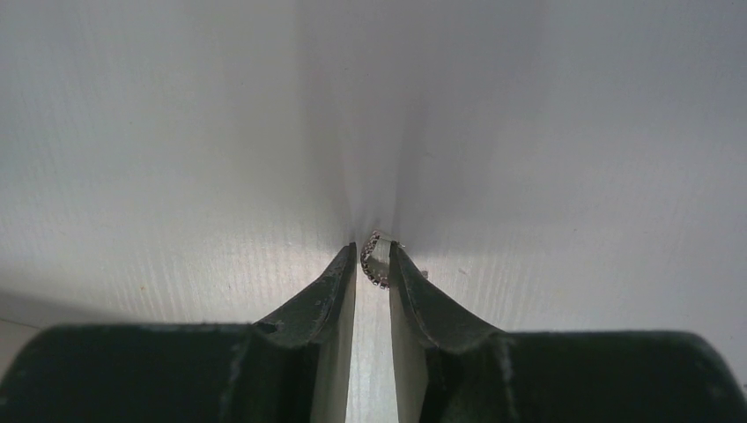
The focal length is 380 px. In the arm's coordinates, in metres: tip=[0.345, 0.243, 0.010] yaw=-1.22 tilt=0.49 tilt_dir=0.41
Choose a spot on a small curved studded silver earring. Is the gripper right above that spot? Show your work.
Small curved studded silver earring: pixel (374, 255)
Spot straight below the gripper: (372, 251)
Offset right in the picture ≈ 0.001 m
Offset up in the picture ≈ -0.001 m
Picture right, in the arm's axes = (cos(yaw), sin(yaw)) = (cos(-1.22), sin(-1.22)) = (0.344, -0.939)
Picture up, in the arm's axes = (-sin(yaw), cos(yaw)) = (0.939, 0.344)
Move = offset right * picture right + offset up * picture up = 0.001 * (0.344, -0.939) + (-0.001) * (0.939, 0.344) = (-0.001, -0.001) m
Goal = tip + move = (0.345, 0.243) + (-0.001, -0.001) = (0.344, 0.242) m
Distance to move = sqrt((-0.001)^2 + (-0.001)^2) = 0.001 m
Lined up (within 0.02 m)? 0.001 < 0.02, so yes
